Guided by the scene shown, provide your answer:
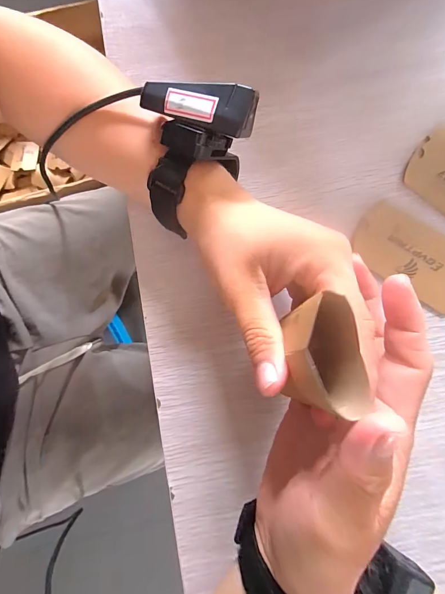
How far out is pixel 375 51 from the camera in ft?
0.956

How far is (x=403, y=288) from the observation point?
169mm

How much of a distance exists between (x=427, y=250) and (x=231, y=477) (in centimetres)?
23.6

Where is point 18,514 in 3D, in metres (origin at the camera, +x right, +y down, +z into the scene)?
(-0.246, 0.251, 0.423)

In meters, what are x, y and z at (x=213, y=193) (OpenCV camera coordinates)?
(-0.007, -0.069, 0.205)

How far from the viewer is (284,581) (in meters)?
0.183

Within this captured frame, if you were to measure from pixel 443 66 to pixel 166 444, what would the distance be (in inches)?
16.21

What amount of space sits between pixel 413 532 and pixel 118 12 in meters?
0.504

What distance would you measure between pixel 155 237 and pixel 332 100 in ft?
0.683

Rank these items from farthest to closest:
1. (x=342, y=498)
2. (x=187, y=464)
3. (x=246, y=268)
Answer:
(x=187, y=464), (x=246, y=268), (x=342, y=498)

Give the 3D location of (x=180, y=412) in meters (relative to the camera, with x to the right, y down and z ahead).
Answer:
(-0.035, 0.085, 0.269)

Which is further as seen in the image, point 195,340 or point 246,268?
point 195,340

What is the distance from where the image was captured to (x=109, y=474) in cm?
46.2

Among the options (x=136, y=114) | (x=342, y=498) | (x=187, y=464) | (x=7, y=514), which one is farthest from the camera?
(x=7, y=514)

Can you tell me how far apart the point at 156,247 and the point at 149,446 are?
0.302 meters

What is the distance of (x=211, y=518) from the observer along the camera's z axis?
0.266 metres

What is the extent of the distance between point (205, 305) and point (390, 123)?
23.4 centimetres

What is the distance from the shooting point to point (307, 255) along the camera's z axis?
0.170 m

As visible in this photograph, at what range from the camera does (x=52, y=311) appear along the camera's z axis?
471 mm

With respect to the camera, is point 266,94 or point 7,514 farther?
point 7,514

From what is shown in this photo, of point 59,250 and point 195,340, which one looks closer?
point 195,340

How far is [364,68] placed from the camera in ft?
0.954

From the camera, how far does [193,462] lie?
0.879 feet
